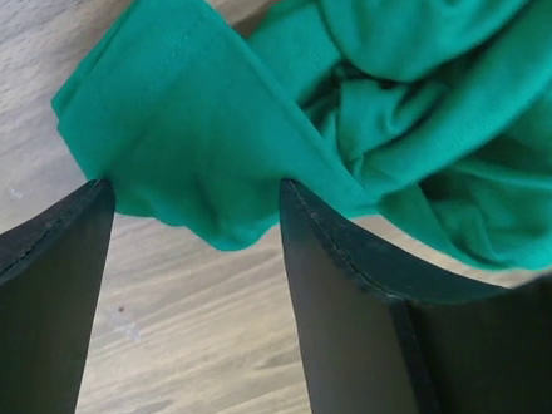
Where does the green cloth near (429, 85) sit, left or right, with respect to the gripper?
right
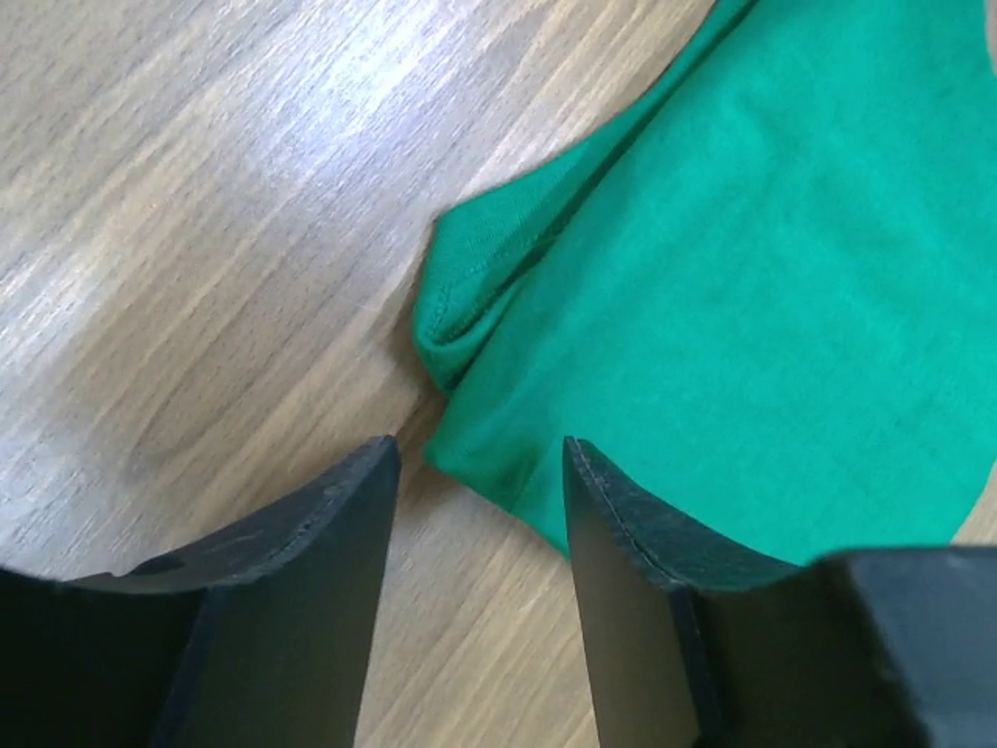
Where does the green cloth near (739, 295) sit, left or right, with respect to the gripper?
right
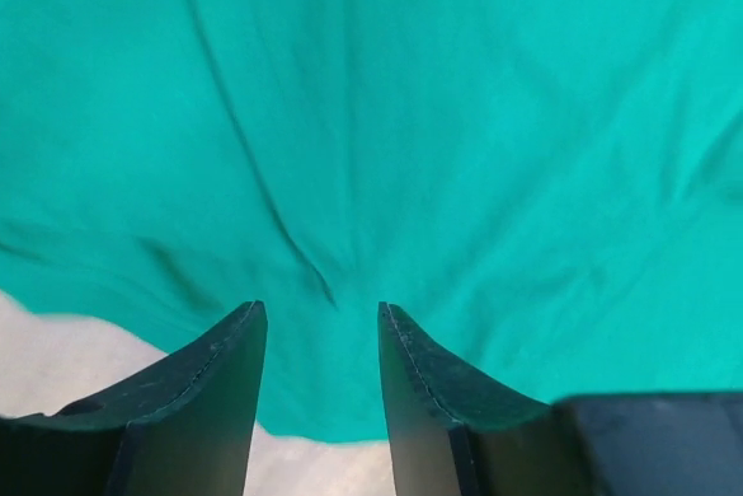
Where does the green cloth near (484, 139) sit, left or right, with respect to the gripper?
right
